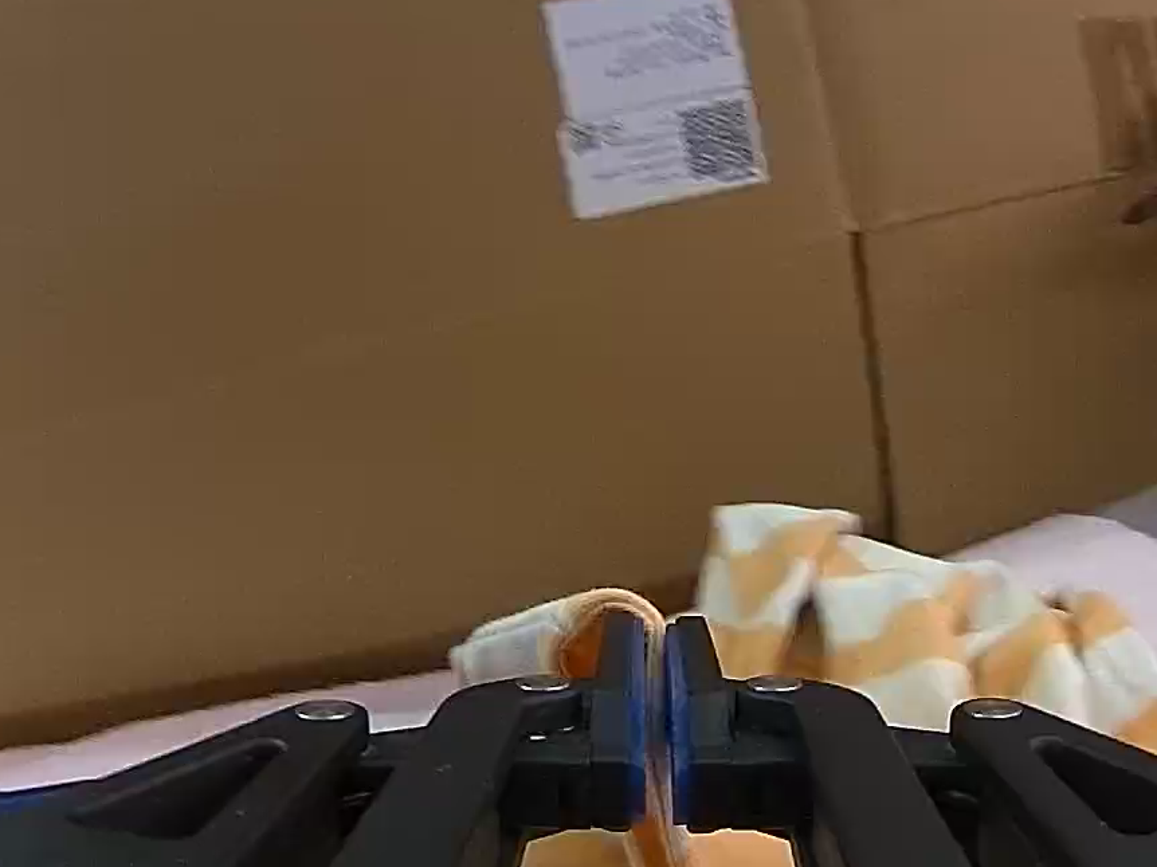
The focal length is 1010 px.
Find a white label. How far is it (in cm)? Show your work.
Pixel: (647, 59)
Edges: (564, 111), (747, 74)
Span in pixels = √((747 − 564)² + (111 − 74)²) = 187 px
Real span ≈ 7.1 cm
Depth = focal length × real span / span in pixels = 1010 × 7.1 / 187 = 38.3 cm
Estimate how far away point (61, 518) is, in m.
0.37
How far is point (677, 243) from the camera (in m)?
0.38
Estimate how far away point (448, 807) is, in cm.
7.4
